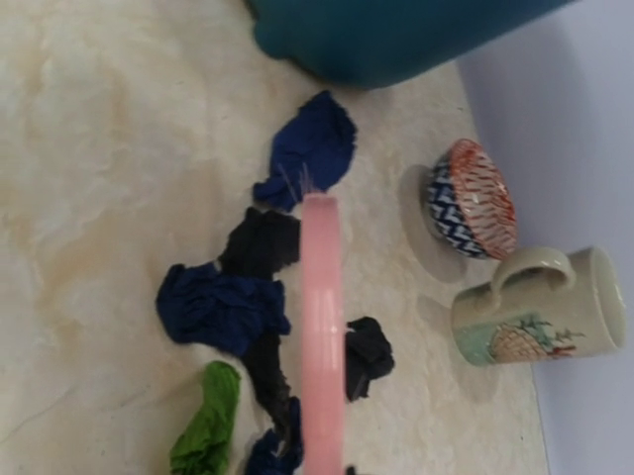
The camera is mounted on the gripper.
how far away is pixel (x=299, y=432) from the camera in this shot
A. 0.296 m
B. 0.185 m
A
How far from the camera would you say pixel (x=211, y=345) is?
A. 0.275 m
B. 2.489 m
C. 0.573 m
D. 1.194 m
A
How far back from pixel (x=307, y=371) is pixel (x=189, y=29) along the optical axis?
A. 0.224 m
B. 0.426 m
A
